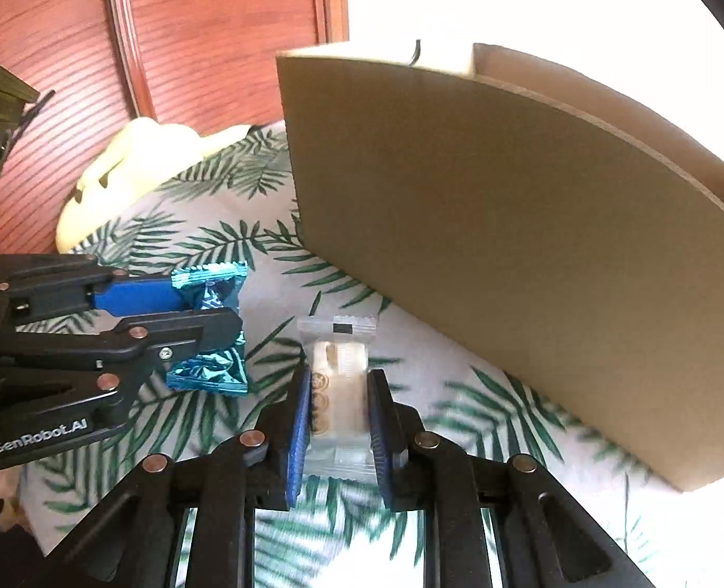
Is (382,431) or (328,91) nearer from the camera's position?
(382,431)

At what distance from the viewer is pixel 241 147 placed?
0.317 m

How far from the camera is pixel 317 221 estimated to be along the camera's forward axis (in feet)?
0.562

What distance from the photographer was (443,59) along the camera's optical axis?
199 millimetres

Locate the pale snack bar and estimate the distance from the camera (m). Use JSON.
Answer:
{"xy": [338, 392], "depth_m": 0.108}

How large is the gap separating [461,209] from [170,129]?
645 millimetres

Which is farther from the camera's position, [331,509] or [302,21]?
[302,21]

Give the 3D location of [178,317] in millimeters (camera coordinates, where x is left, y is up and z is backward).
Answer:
(68, -9, -107)

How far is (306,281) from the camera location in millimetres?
183

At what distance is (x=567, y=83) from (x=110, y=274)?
35.0cm

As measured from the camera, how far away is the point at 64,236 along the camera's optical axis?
381 millimetres

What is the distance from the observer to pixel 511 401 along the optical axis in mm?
136

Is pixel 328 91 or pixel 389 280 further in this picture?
pixel 389 280

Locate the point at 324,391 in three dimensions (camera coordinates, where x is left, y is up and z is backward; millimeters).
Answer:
(13, -34, -108)

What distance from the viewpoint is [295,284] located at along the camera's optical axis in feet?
0.597

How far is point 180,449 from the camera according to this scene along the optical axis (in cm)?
11.7

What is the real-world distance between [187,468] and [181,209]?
0.239 metres

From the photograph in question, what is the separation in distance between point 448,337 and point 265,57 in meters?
0.980
